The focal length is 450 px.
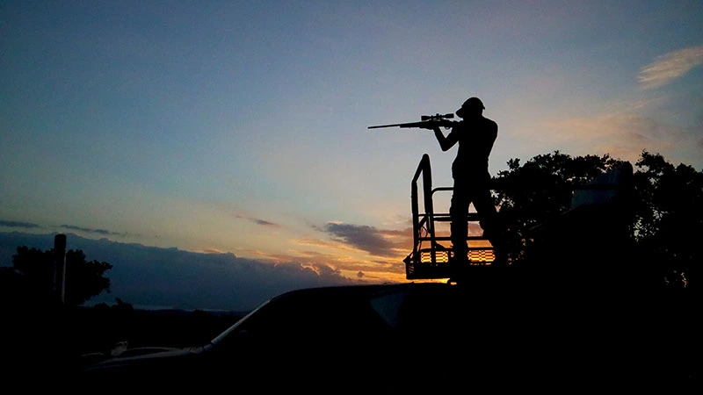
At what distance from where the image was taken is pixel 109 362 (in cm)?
441

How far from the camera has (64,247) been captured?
6969 millimetres

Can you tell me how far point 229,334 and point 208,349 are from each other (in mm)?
232

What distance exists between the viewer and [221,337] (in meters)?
4.50

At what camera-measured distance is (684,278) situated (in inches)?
1248

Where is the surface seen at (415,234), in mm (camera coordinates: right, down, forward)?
(963, 564, 6840)

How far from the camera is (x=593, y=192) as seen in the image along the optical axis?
19.9 ft

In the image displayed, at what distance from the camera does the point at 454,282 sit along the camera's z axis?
17.4 feet

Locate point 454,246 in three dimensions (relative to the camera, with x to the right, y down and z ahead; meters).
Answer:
(1.36, 0.64, 5.94)

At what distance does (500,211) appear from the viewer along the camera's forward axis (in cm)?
638

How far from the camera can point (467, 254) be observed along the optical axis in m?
5.93

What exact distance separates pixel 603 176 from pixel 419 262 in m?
2.69

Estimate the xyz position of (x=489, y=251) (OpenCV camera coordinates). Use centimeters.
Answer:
(187, 73, 612)

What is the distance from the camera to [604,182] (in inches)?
232

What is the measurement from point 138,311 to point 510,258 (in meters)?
33.8
